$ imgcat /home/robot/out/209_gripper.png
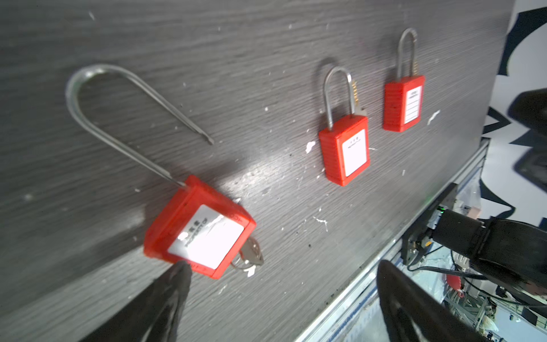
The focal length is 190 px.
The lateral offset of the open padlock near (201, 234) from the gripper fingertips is 42mm left.
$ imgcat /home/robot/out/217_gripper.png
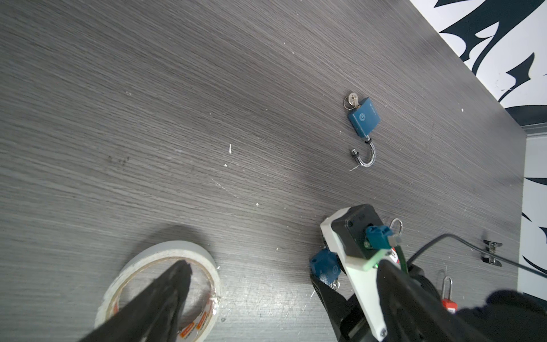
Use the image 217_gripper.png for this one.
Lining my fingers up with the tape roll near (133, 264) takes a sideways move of 119mm left.
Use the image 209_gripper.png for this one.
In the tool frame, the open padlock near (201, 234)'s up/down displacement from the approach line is 9mm up.
